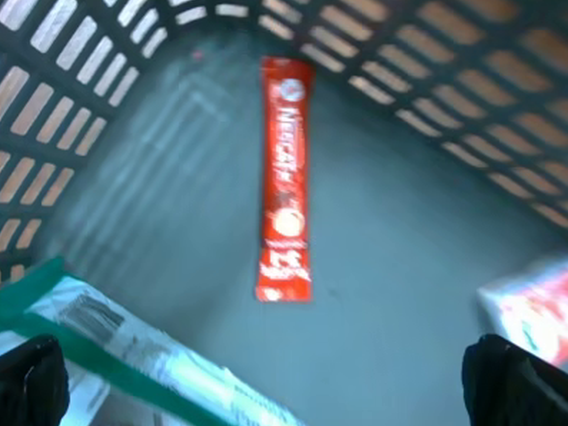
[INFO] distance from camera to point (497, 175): 292 millimetres
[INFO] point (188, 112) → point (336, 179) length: 106 millimetres
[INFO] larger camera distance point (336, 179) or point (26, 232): point (336, 179)
